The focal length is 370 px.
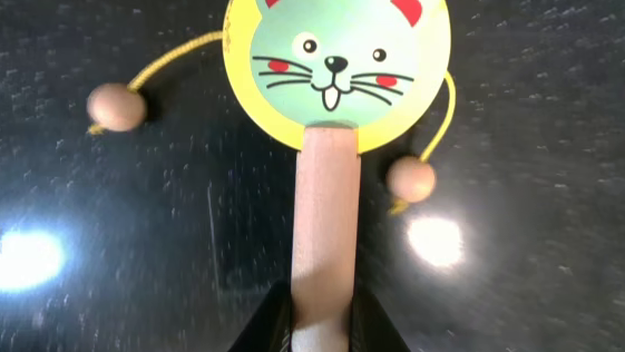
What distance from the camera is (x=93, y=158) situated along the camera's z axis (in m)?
0.106

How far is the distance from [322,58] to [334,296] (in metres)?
0.057

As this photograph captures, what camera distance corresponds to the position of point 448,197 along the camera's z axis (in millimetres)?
107

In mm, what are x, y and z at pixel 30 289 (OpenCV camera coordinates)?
(-85, 34, 111)

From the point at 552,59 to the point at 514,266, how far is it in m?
0.062

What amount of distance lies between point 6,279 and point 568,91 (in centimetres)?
17.6

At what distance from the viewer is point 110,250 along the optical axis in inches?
4.31

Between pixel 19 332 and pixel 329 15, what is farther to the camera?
pixel 19 332

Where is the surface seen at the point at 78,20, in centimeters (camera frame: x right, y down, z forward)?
(-6.3, -4.2, 10.0)

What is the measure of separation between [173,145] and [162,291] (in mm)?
45

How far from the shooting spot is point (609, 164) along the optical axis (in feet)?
0.346

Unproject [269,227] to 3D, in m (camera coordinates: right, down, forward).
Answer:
(-0.013, 0.015, 0.109)

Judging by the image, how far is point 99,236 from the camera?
109 millimetres

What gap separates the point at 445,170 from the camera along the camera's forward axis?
0.348 feet

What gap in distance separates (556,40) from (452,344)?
9.7 centimetres

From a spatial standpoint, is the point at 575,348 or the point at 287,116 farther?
the point at 575,348

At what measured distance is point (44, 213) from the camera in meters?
0.108

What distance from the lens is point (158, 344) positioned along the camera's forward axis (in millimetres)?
114

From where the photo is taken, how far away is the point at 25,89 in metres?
0.103

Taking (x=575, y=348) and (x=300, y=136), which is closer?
(x=300, y=136)

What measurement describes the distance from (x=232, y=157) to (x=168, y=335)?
0.059 meters
